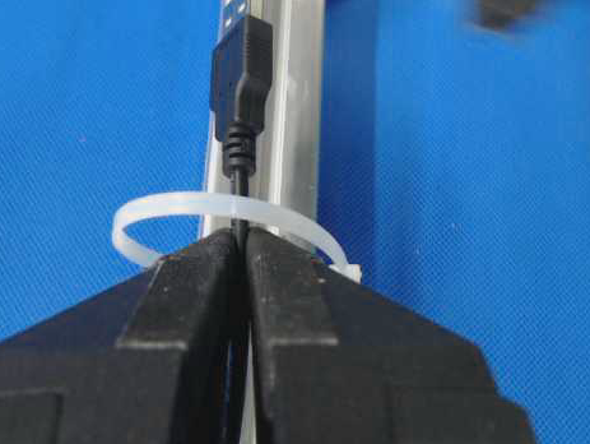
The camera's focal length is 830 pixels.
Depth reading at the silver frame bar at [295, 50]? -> around 237 millimetres
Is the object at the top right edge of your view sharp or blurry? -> Blurry
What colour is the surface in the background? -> Blue
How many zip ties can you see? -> One
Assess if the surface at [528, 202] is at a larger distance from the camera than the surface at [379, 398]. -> yes
